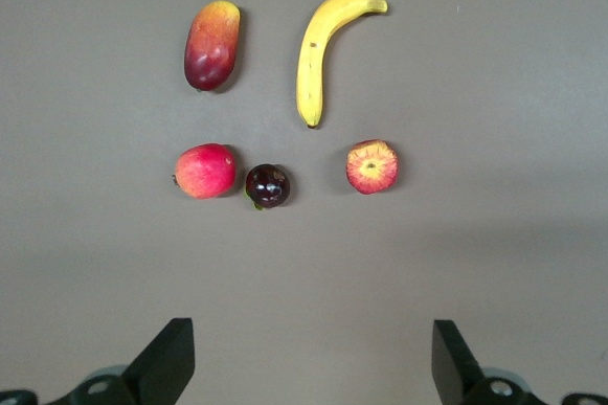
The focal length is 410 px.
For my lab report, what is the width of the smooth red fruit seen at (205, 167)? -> 77mm
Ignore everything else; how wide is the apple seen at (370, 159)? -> 64mm
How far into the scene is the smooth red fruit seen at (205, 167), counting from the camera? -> 532mm
